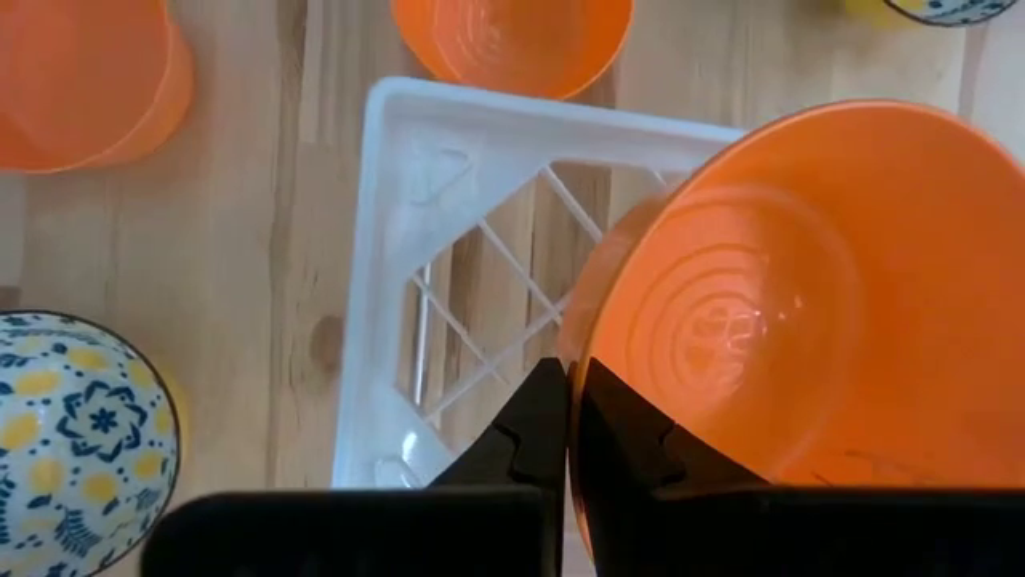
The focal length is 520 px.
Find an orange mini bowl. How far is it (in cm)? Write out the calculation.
Location: (521, 47)
Opposite edges: (410, 49), (619, 49)
Size in the image = 619 - 410 = 209 px
True size ≈ 11.3 cm
Depth = focal length * true size / size in the image = 520 * 11.3 / 209 = 28.1 cm
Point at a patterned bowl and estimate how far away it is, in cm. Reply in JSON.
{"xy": [90, 435], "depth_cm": 26.9}
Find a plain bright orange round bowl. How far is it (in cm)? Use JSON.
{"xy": [798, 306], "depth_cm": 14.5}
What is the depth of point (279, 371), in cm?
28.8
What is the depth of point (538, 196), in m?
0.302
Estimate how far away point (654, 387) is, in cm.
14.0
